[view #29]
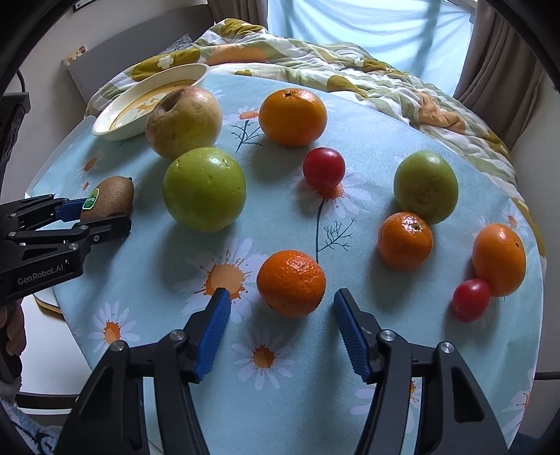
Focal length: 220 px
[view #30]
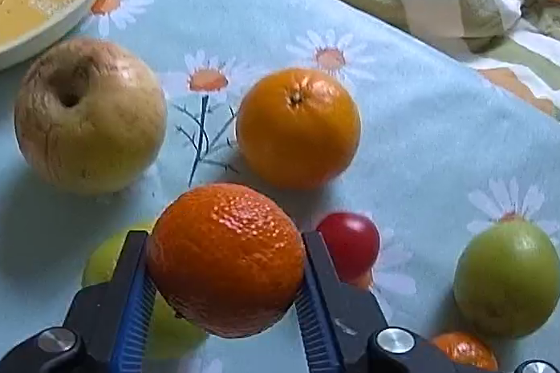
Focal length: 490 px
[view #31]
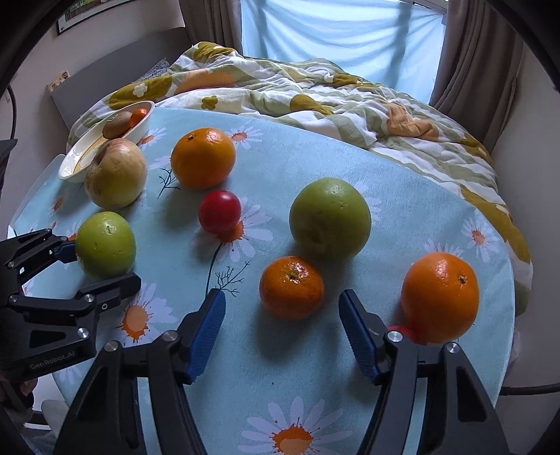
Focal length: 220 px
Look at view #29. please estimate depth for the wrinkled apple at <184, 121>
13.0 cm
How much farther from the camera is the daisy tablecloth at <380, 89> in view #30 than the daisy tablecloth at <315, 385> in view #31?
17.2 cm
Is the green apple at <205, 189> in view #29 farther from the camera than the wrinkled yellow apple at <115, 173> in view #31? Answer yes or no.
no
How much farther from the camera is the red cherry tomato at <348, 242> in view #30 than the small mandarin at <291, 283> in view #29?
10.5 cm
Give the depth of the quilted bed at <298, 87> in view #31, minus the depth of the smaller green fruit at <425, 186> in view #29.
50.4 cm
